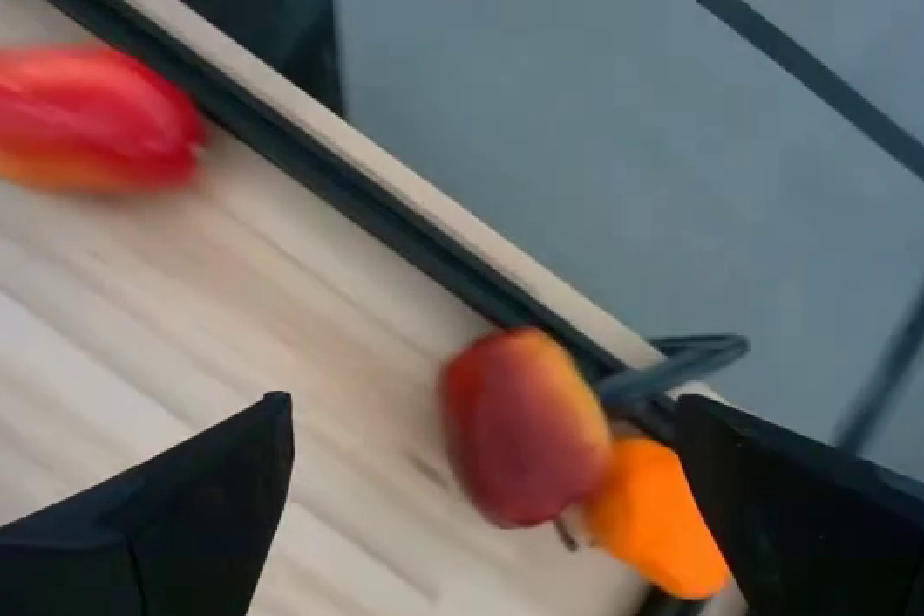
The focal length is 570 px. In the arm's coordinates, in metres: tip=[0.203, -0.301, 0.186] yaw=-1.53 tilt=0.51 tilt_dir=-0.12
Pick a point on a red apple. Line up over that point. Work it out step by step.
Red apple: at (523, 428)
Going straight down, the gripper lands at: (428, 403)
Gap right in the picture ≈ 0.035 m
Gap up in the picture ≈ -0.009 m
Picture right, in the arm's axes = (cos(yaw), sin(yaw)) = (cos(-1.53), sin(-1.53)) = (0.041, -0.999)
Picture up, in the arm's axes = (-sin(yaw), cos(yaw)) = (0.999, 0.041)
Move = gap right · picture right + gap up · picture up = 0.035 · (0.041, -0.999) + (-0.009) · (0.999, 0.041) = (-0.008, -0.035) m
Target = tip + move = (0.203, -0.301) + (-0.008, -0.035) = (0.195, -0.336) m
Distance to move = √((-0.008)² + (-0.035)²) = 0.036 m
Lined up before the move (within 0.02 m)? 0.036 ≥ 0.02, so no
